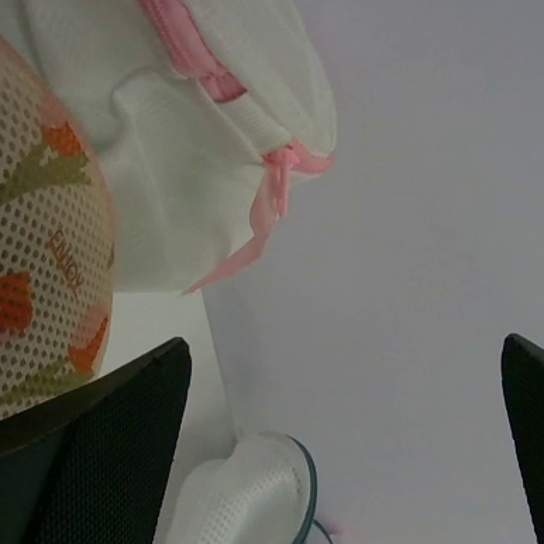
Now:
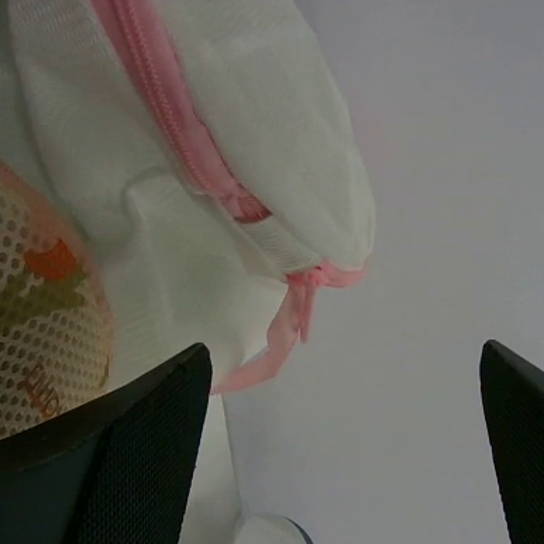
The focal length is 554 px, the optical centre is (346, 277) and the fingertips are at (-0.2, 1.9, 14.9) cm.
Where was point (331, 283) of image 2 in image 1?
[303, 166]
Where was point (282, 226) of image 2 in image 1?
[256, 102]
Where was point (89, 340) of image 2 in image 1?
[97, 219]
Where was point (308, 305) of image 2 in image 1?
[283, 184]
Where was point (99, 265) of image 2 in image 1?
[97, 157]
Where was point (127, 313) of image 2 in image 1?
[125, 211]
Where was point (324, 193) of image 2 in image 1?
[290, 79]
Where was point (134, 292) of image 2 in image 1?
[130, 191]
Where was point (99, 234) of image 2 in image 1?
[93, 133]
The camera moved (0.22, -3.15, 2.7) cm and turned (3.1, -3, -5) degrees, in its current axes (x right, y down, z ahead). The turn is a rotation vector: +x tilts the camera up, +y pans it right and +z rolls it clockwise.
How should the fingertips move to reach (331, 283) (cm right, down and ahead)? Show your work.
Same point in image 1: (303, 166)
Lens distortion: small
With the camera's turn undone = (303, 166) rotated by (-3.1, 3, 5) degrees = (341, 195)
Shift in y = 195 - 283 = -88 px
Pixels from centre = 195 - 277 = -82 px
Depth = (focal length * move down - pixels from centre * move ahead) / shift = (554 * (-3.15) - (-82) * 2.7) / (-88) = (-1745.1 - (-221.4)) / (-88) = -1523.7 / (-88) = 17.3 cm
Right of the camera = (x - centre x) * depth / focal length = (331 - 346) * 17.3 / 554 = -0.5 cm
Down from the camera = (y - centre y) * depth / focal length = (283 - 277) * 17.3 / 554 = 0.2 cm
From the fingertips = (right, down, depth) - fingertips = (-0.5, 0.2, 17.3) - (-0.2, 1.9, 14.9) = (-0.3, -1.7, 2.4) cm
Between the fingers? no
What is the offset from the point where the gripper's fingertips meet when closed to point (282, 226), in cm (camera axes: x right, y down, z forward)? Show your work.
Same point in image 1: (256, 102)
Lens distortion: small
With the camera's turn undone = (256, 102) rotated by (-3.1, 3, 5) degrees = (301, 130)
Shift in y = 130 - 226 = -96 px
Pixels from centre = 130 - 277 = -147 px
Depth = (focal length * move down - pixels from centre * move ahead) / shift = (554 * (-3.15) - (-147) * 2.7) / (-96) = (-1745.1 - (-396.9)) / (-96) = -1348.2 / (-96) = 14.0 cm
Right of the camera = (x - centre x) * depth / focal length = (282 - 346) * 14.0 / 554 = -1.6 cm
Down from the camera = (y - centre y) * depth / focal length = (226 - 277) * 14.0 / 554 = -1.3 cm
From the fingertips = (right, down, depth) - fingertips = (-1.6, -1.3, 14.0) - (-0.2, 1.9, 14.9) = (-1.4, -3.2, -0.9) cm
Between the fingers? no
